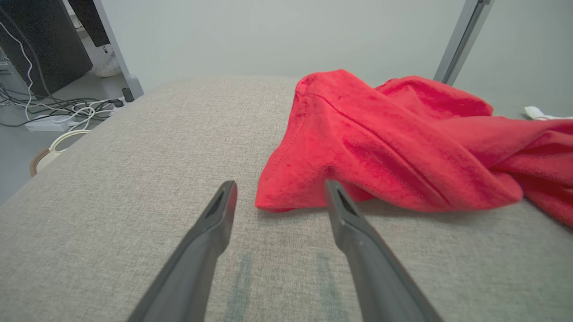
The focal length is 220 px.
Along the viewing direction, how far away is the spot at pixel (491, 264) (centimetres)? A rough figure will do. About 13cm
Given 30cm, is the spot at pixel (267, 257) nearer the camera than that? Yes
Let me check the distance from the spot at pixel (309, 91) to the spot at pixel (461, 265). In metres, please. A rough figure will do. About 0.15m
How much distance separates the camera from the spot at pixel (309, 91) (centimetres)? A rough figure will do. About 15cm
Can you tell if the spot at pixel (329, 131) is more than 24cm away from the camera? No
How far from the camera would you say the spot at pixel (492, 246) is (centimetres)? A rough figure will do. About 14cm
